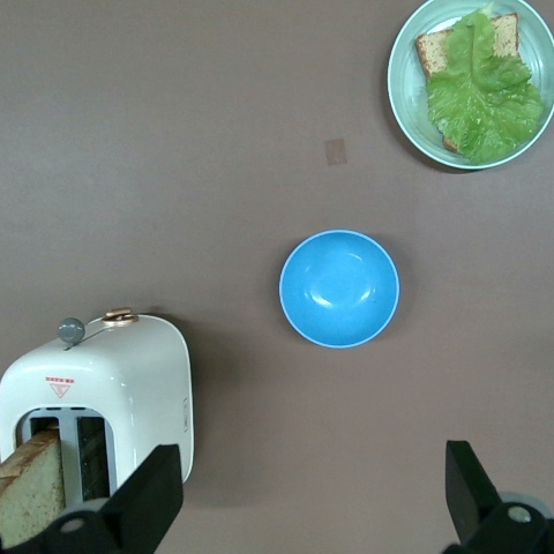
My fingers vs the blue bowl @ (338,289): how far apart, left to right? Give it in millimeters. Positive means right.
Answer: +3
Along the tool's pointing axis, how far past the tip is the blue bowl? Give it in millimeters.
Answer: 386
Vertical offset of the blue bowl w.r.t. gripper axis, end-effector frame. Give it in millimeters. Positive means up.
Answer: +20
